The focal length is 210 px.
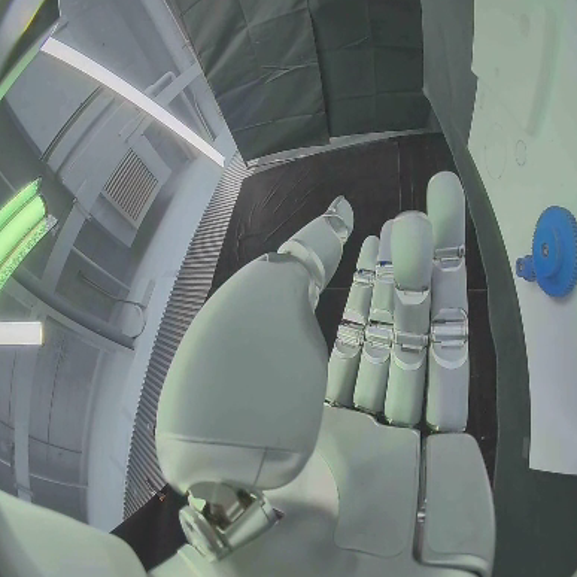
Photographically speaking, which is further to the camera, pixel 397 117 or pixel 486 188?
pixel 397 117

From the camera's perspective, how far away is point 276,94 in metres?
0.851

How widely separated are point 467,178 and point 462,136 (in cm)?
7.0

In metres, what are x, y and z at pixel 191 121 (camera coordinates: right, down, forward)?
(-1.344, -1.767, 2.231)

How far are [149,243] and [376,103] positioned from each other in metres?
2.263

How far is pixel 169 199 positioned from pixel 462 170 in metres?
2.579

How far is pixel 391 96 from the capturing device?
74.8 centimetres

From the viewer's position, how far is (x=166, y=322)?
142.8 cm

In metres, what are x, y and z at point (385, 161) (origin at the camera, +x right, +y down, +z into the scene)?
(0.485, -0.528, 0.887)

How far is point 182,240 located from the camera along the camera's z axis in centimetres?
167.2

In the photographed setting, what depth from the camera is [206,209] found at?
5.486ft

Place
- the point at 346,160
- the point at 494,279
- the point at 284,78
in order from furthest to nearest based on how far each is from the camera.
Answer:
the point at 346,160
the point at 284,78
the point at 494,279

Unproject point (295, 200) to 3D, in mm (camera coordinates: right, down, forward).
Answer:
(36, -388, 1080)

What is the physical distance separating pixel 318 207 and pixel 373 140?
19.12 inches

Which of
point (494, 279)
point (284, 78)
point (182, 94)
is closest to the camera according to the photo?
point (494, 279)

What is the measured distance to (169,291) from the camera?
1.524 meters

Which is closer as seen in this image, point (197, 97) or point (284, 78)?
point (284, 78)

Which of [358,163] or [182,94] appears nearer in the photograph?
[358,163]

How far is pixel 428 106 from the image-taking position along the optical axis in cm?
71.8

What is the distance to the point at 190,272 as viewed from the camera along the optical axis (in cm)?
148.0

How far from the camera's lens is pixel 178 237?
5.659ft

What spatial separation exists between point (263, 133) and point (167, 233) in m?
1.337

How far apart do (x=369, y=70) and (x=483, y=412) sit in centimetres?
119.3
